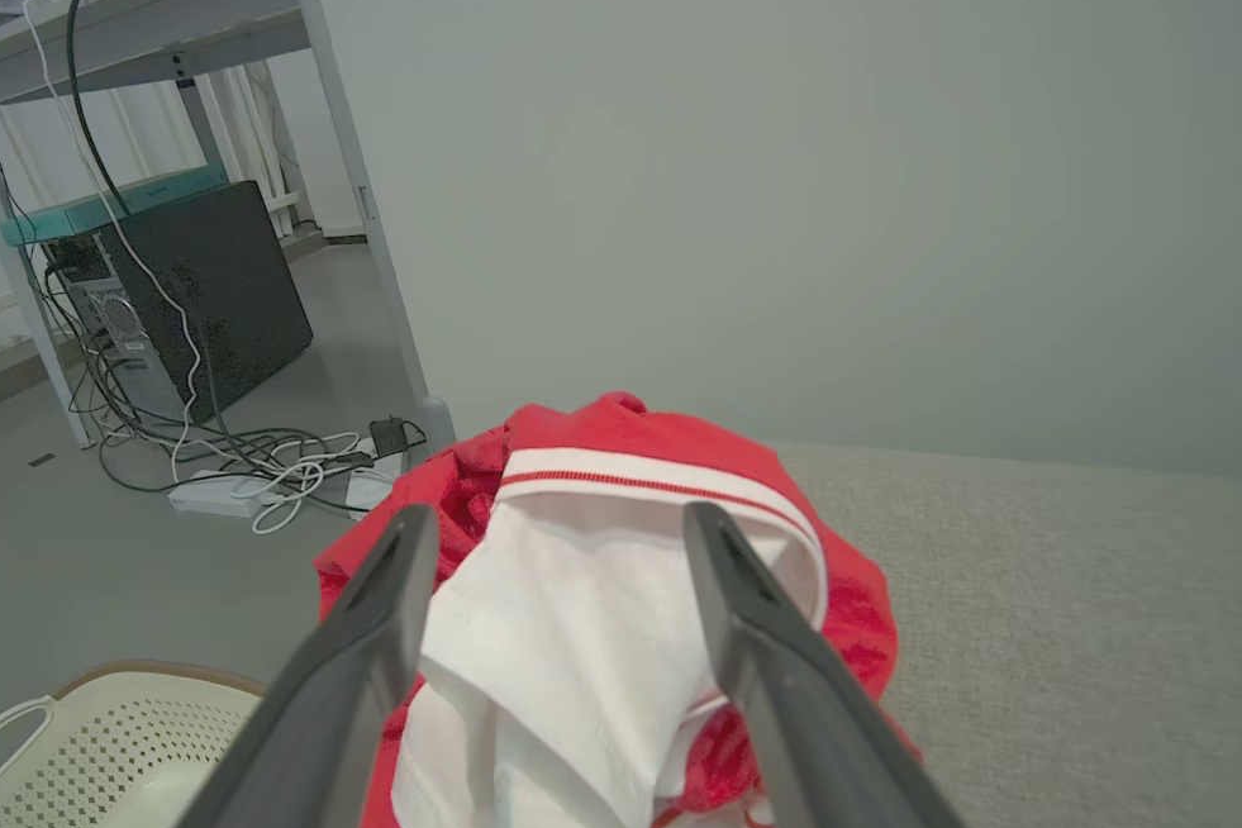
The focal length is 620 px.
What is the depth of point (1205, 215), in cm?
45.1
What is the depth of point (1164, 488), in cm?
31.8
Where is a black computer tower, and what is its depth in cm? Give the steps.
Position in the image: (200, 237)
Edges: (148, 209), (222, 408)
Size in pixels = √((222 - 148)² + (408 - 209)²) = 212 px
Real size ≈ 39.1 cm
Depth = focal length × real size / size in pixels = 620 × 39.1 / 212 = 114.3 cm
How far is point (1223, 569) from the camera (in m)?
0.258
